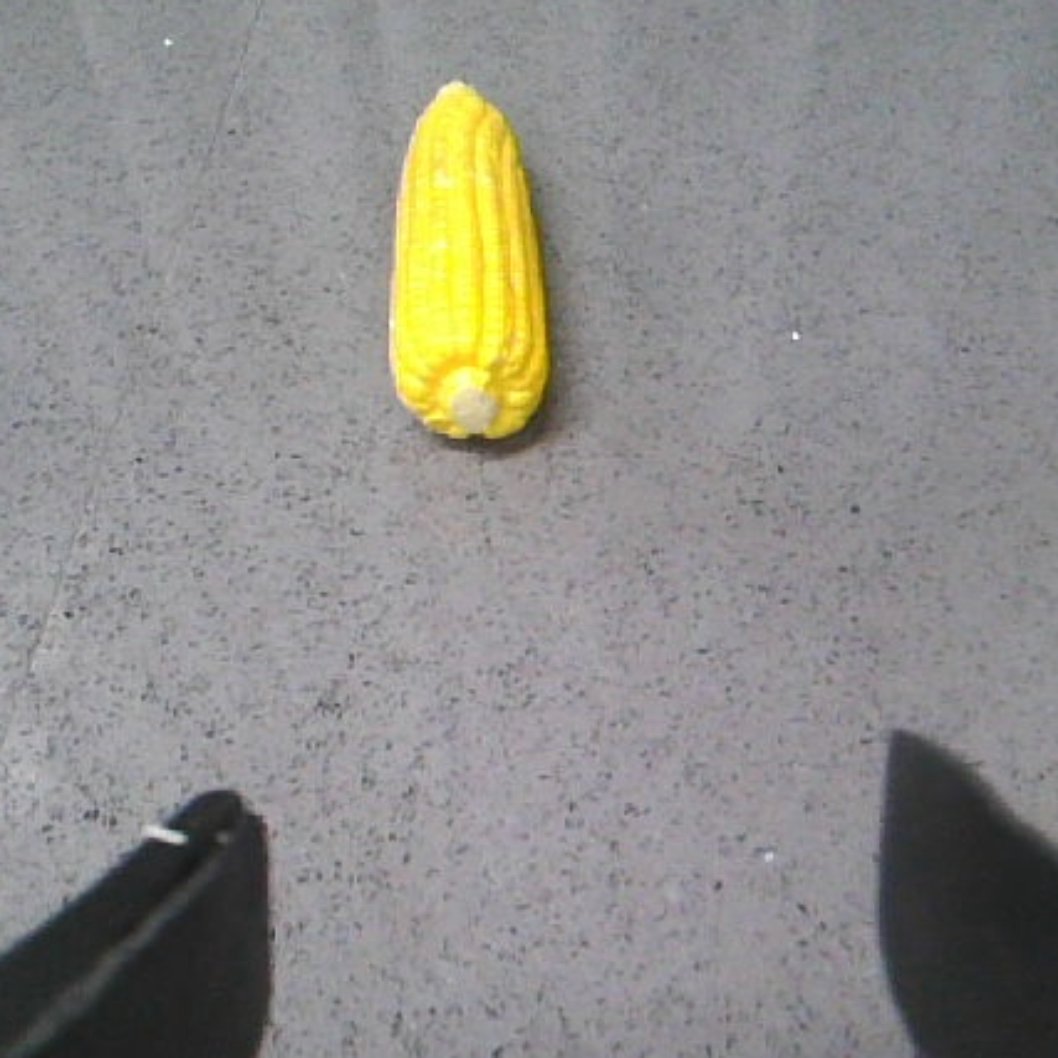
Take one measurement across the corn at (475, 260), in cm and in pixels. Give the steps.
True size ~ 4.6 cm
Edges: (397, 260), (538, 260)
Apparent size = 538 - 397 = 141 px
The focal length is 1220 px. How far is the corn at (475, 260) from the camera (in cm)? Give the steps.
Distance = focal length * true size / apparent size = 1220 * 4.6 / 141 = 39.8 cm
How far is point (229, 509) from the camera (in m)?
0.38
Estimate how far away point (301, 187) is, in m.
0.49
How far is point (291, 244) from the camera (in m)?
0.46
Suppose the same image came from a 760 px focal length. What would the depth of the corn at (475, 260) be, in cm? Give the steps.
Distance = focal length * true size / apparent size = 760 * 4.6 / 141 = 24.8 cm
